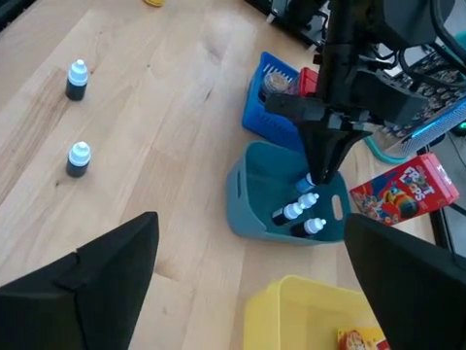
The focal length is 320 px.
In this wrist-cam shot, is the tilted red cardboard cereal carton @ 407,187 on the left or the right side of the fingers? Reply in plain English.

Relative to the end effector, the tilted red cardboard cereal carton @ 407,187 falls on the right.

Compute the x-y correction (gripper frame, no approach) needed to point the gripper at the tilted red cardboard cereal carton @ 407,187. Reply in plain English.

In the tool frame, pointing the fingers straight at the tilted red cardboard cereal carton @ 407,187 calls for a shift of 24.0 centimetres to the right and 11.4 centimetres down.

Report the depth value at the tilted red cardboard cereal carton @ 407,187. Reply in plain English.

The estimated depth of the tilted red cardboard cereal carton @ 407,187 from the camera is 43.2 centimetres.

